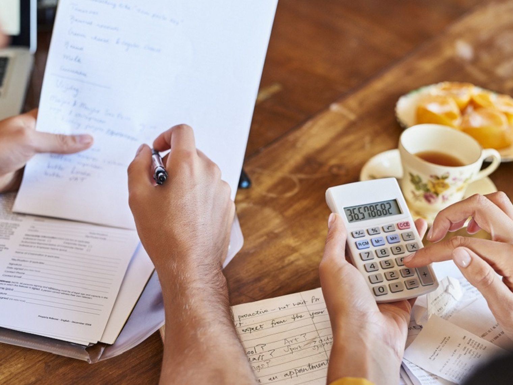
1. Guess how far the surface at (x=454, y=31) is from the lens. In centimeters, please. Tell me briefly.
110.2cm or so.
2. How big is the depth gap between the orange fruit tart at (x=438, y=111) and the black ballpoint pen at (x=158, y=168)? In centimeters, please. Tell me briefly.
16.3cm, approximately.
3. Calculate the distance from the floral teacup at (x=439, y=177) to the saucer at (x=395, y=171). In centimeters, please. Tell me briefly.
Looks like 8.5cm.
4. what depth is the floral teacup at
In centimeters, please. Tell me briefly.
Maybe 76.1cm.
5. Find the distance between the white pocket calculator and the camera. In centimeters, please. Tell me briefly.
69.6cm or so.
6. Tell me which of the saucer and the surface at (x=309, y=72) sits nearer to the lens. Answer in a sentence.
The saucer is closer to the camera.
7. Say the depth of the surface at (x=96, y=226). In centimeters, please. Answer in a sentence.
The depth is 76.7cm.
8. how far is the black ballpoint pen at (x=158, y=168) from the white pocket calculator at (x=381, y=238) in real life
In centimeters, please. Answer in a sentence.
That's roughly 20.9cm.
